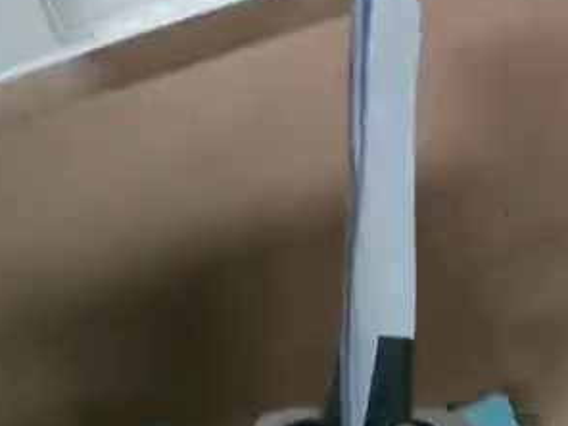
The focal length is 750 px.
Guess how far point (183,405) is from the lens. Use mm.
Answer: 611 mm
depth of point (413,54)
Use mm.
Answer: 161 mm
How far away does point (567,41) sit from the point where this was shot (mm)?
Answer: 491 mm
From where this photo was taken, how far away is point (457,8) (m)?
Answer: 0.50 m
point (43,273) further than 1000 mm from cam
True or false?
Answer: false
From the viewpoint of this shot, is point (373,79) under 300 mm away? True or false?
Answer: true
